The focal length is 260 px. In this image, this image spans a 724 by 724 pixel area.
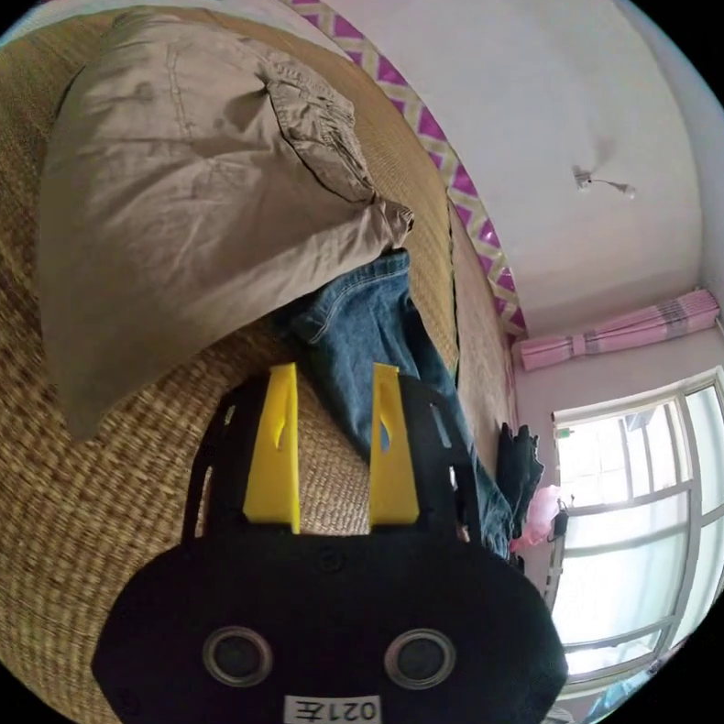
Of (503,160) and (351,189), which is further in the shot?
(503,160)

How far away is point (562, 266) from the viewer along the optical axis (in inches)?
106.80

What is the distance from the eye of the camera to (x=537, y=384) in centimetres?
323.4

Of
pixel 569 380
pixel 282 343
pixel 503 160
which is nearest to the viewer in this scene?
pixel 282 343

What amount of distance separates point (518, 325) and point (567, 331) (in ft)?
2.58

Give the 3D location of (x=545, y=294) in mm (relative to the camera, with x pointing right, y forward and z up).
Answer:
(2617, 3091, 939)

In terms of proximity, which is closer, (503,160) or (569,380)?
(503,160)

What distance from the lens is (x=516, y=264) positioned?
115.50 inches

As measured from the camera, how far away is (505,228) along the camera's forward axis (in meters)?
2.63

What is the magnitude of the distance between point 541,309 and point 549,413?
4.893 ft

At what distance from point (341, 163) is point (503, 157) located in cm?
281.4

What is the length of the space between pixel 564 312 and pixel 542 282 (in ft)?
2.18

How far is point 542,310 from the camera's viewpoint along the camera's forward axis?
3.28 meters

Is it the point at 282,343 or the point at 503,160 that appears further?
the point at 503,160

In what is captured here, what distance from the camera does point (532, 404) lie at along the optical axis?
10.278 ft

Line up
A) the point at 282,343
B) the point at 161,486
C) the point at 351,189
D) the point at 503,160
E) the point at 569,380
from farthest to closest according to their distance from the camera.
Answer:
the point at 569,380 > the point at 503,160 > the point at 351,189 > the point at 282,343 > the point at 161,486

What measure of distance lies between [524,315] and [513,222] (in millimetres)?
1448

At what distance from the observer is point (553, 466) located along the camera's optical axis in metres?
2.55

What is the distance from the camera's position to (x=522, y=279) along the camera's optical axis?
3.05m

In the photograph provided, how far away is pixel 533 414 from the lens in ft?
10.04

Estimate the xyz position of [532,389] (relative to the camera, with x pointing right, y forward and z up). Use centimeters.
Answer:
(242.5, 324.3, -38.8)

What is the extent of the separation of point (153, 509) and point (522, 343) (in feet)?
13.58

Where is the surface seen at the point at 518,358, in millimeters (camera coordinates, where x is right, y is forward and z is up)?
(2394, 3578, 51)
